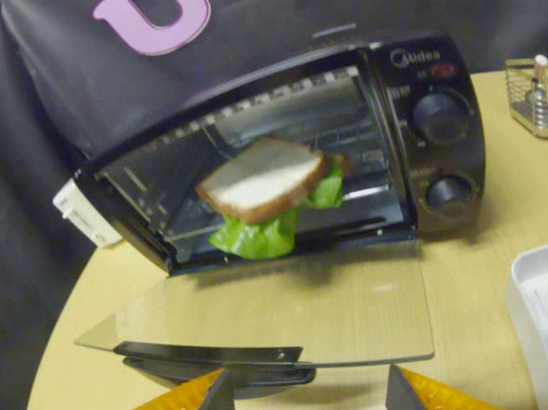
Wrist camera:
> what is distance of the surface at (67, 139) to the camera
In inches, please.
The surface at (67, 139) sits about 35.2 inches away.
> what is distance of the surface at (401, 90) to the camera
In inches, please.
The surface at (401, 90) sits about 6.6 inches away.
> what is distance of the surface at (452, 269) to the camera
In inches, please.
The surface at (452, 269) sits about 8.7 inches away.
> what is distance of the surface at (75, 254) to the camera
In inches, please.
The surface at (75, 254) sits about 33.8 inches away.
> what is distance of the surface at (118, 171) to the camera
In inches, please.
The surface at (118, 171) sits about 11.1 inches away.
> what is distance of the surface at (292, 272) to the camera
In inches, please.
The surface at (292, 272) sits about 11.7 inches away.
